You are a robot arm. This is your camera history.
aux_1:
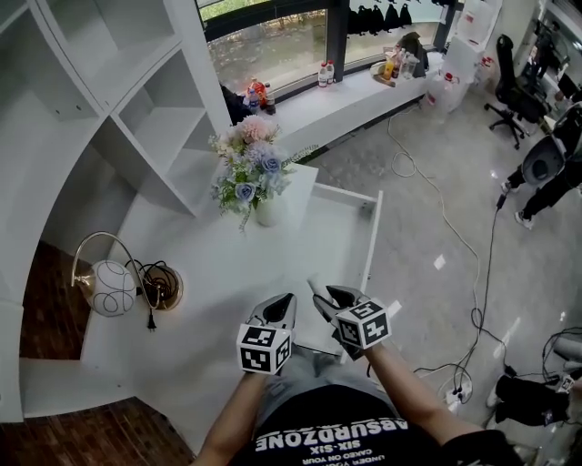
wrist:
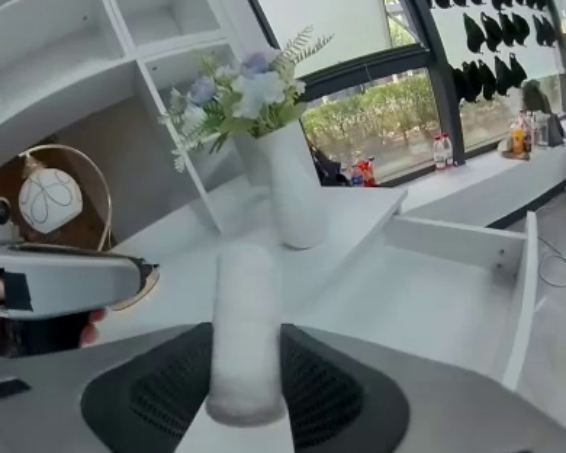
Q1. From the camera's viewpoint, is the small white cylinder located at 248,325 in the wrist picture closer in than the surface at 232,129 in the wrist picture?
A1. yes

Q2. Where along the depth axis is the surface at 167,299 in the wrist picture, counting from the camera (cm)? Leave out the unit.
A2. 38.9

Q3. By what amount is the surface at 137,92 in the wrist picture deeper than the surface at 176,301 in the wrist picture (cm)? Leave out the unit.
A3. 11.5

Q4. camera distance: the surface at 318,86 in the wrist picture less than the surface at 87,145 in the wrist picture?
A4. no

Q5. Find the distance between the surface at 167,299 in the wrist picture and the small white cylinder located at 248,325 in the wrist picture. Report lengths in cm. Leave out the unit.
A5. 37.0

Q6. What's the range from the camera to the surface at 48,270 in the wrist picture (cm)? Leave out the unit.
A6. 7.0

